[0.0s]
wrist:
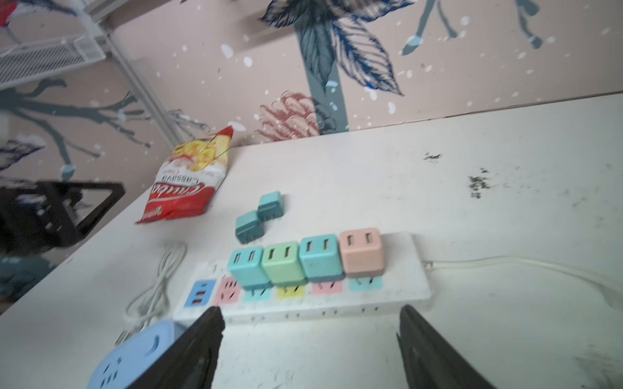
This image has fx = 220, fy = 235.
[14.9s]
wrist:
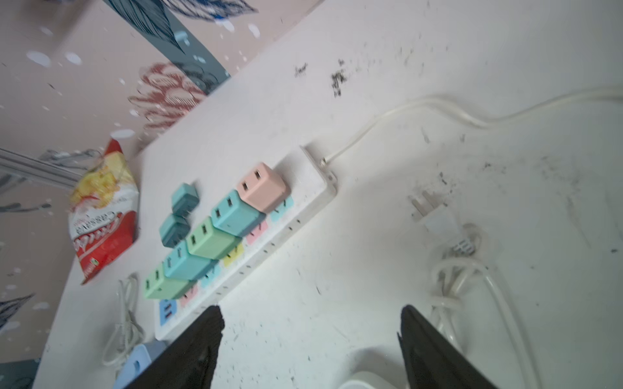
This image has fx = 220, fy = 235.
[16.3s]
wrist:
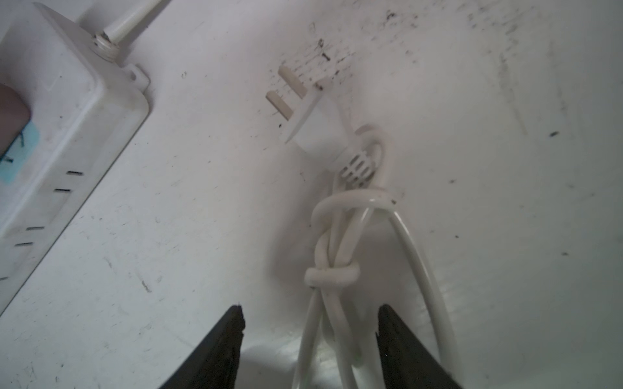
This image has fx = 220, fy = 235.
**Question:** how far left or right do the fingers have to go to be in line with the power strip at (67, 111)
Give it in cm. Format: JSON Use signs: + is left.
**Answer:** {"left_cm": 12.7}

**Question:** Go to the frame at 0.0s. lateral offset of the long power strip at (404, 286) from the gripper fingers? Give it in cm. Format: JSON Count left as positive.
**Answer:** {"left_cm": -9.5}

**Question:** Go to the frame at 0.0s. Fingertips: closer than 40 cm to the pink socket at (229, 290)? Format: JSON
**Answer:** {"estimate": true}

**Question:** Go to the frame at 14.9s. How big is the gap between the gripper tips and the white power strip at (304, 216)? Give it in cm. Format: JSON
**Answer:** {"estimate_cm": 16.4}

